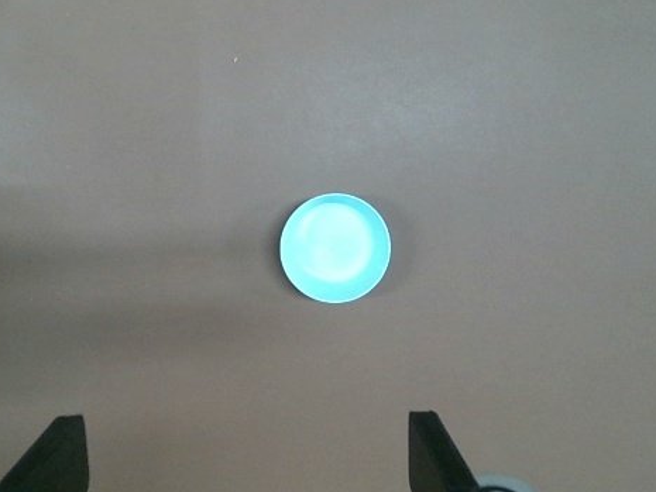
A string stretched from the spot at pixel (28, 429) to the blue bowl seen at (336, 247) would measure 17.3 inches.
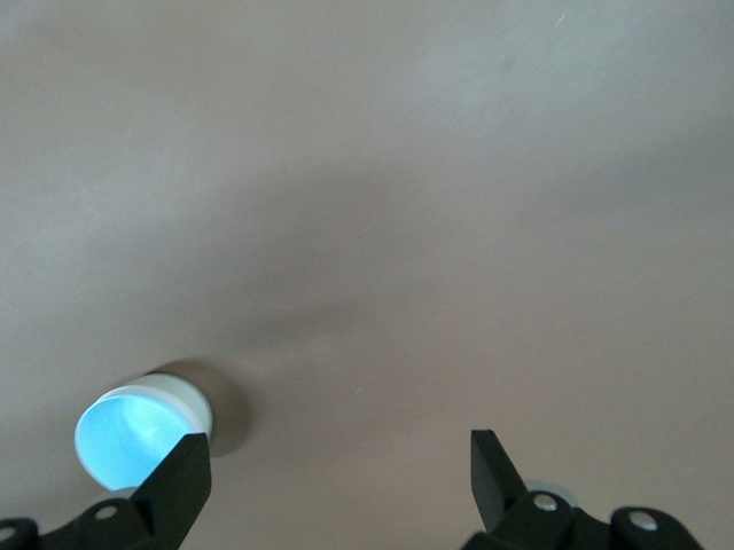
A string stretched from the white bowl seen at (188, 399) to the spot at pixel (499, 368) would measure 12.1 inches.
